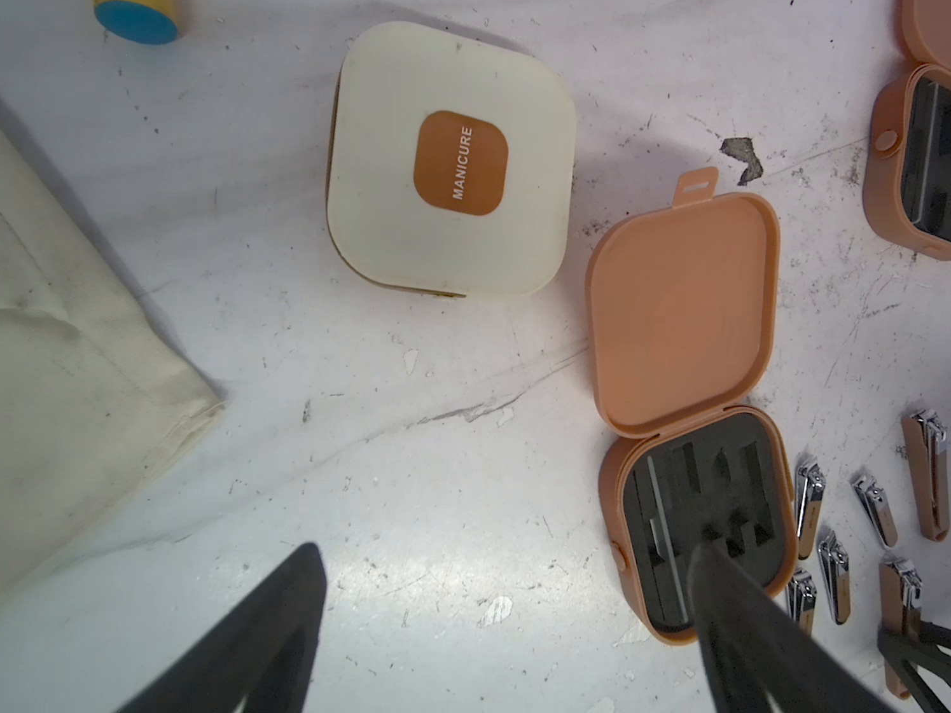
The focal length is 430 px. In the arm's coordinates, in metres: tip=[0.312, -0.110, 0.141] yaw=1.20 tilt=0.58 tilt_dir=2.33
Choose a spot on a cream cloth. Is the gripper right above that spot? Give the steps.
Cream cloth: at (12, 347)
Where the gripper would land: (447, 446)
Offset right in the picture ≈ -0.169 m
Offset up in the picture ≈ 0.048 m
Picture right, in the arm's axes = (cos(yaw), sin(yaw)) = (cos(1.20), sin(1.20)) = (0.362, 0.932)
Picture up, in the arm's axes = (-sin(yaw), cos(yaw)) = (-0.932, 0.362)
Move = offset right × picture right + offset up × picture up = -0.169 × (0.362, 0.932) + 0.048 × (-0.932, 0.362) = (-0.106, -0.140) m
Target = tip + move = (0.312, -0.110) + (-0.106, -0.140) = (0.206, -0.250) m
Distance to move = √((-0.106)² + (-0.140)²) = 0.176 m
Lined up (within 0.02 m)? 0.176 ≥ 0.02, so no
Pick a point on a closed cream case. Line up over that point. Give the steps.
Closed cream case: at (451, 161)
Where the gripper would land: (447, 446)
Offset right in the picture ≈ -0.002 m
Offset up in the picture ≈ 0.124 m
Picture right, in the arm's axes = (cos(yaw), sin(yaw)) = (cos(1.20), sin(1.20)) = (0.362, 0.932)
Picture up, in the arm's axes = (-sin(yaw), cos(yaw)) = (-0.932, 0.362)
Move = offset right × picture right + offset up × picture up = -0.002 × (0.362, 0.932) + 0.124 × (-0.932, 0.362) = (-0.116, 0.043) m
Target = tip + move = (0.312, -0.110) + (-0.116, 0.043) = (0.196, -0.067) m
Distance to move = √((-0.116)² + 0.043²) = 0.124 m
Lined up before the move (within 0.02 m)? 0.124 ≥ 0.02, so no
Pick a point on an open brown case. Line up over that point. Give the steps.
Open brown case: at (682, 320)
Where the gripper would land: (447, 446)
Offset right in the picture ≈ 0.118 m
Offset up in the picture ≈ 0.059 m
Picture right, in the arm's axes = (cos(yaw), sin(yaw)) = (cos(1.20), sin(1.20)) = (0.362, 0.932)
Picture up, in the arm's axes = (-sin(yaw), cos(yaw)) = (-0.932, 0.362)
Move = offset right × picture right + offset up × picture up = 0.118 × (0.362, 0.932) + 0.059 × (-0.932, 0.362) = (-0.012, 0.131) m
Target = tip + move = (0.312, -0.110) + (-0.012, 0.131) = (0.300, 0.021) m
Distance to move = √((-0.012)² + 0.131²) = 0.132 m
Lined up before the move (within 0.02 m)? 0.132 ≥ 0.02, so no
